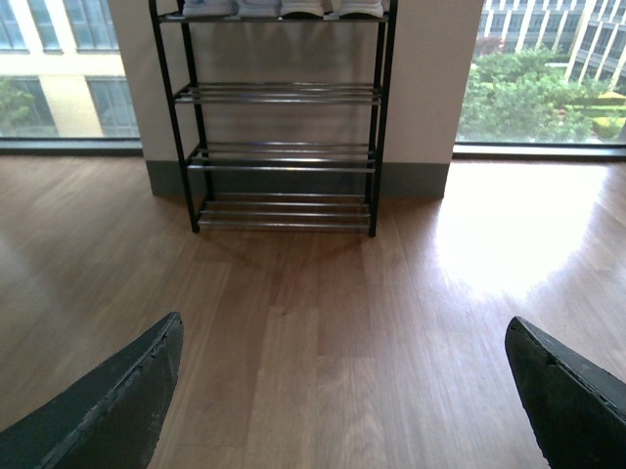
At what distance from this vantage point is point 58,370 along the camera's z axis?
0.695m

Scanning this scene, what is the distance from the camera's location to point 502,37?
4.376 feet

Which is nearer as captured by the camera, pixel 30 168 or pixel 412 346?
pixel 412 346

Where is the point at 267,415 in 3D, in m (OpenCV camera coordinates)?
(-0.075, 0.288, 0.631)

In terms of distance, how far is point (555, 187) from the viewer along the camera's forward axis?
4.441ft

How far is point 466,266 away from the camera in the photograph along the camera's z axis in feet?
3.157

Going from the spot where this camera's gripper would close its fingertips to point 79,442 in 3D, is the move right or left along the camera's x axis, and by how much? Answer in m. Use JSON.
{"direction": "left", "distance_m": 0.045}

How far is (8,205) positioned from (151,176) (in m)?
0.461

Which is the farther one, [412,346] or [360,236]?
[360,236]

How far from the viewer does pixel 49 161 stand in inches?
61.23

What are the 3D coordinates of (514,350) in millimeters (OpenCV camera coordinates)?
(49, 27, 94)

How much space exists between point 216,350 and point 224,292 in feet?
0.544

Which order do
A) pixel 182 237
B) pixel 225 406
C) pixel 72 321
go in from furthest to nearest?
pixel 182 237
pixel 72 321
pixel 225 406

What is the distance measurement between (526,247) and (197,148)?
3.196 feet

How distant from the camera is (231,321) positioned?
2.636 feet

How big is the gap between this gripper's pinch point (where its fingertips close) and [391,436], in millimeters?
588

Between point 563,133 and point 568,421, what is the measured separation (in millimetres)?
1761

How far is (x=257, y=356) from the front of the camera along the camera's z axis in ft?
2.403

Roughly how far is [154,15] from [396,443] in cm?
94.1

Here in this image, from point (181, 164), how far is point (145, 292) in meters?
0.356

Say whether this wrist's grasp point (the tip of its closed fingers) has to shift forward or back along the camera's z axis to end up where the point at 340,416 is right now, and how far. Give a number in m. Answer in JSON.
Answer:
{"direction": "forward", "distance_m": 0.530}

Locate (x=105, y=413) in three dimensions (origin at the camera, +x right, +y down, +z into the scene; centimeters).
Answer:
(-3.6, 3.0, 6.7)

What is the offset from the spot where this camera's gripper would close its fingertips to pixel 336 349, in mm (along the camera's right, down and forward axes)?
(37, 189, 645)

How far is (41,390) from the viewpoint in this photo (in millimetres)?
663

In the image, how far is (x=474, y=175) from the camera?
1.439m

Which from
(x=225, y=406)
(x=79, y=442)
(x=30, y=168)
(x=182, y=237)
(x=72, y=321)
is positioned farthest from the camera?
(x=30, y=168)

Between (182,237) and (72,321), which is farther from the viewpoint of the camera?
(182,237)
